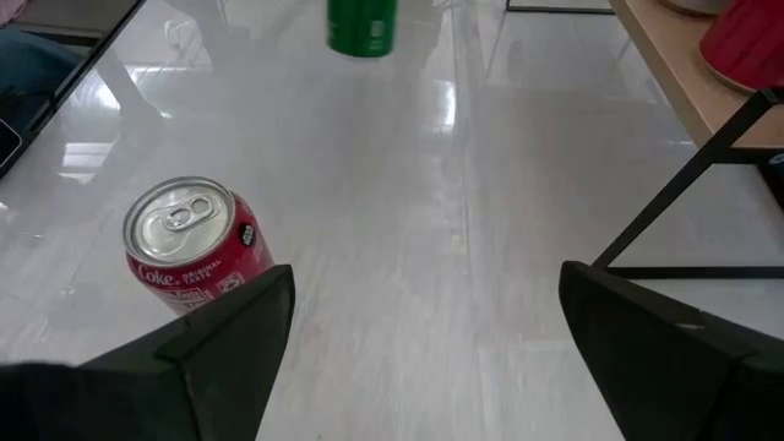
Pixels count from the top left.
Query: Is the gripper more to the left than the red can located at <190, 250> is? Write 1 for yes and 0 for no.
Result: 0
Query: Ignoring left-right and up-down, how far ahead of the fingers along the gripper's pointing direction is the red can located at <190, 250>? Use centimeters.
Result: around 8 cm
